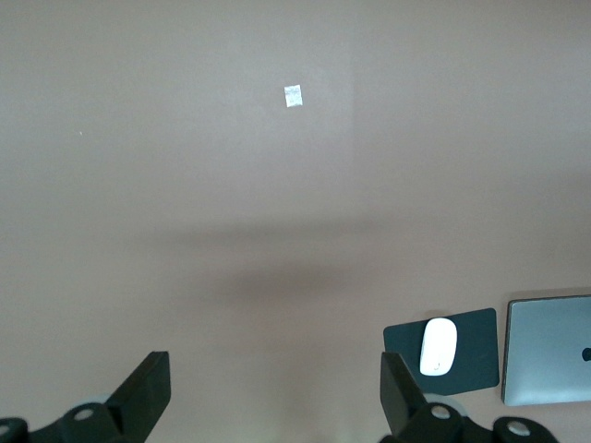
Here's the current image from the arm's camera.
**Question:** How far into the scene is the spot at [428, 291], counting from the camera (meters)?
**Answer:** Looks like 0.626 meters.

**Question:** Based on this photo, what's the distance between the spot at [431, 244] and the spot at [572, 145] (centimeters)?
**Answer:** Looks like 27.7 centimeters.

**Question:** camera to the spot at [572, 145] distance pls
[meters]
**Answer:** Depth: 0.582 meters.

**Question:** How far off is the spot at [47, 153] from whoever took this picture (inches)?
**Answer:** 21.6 inches from the camera.

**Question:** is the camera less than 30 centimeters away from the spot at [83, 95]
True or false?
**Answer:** false

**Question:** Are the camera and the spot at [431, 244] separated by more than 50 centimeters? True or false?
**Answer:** true

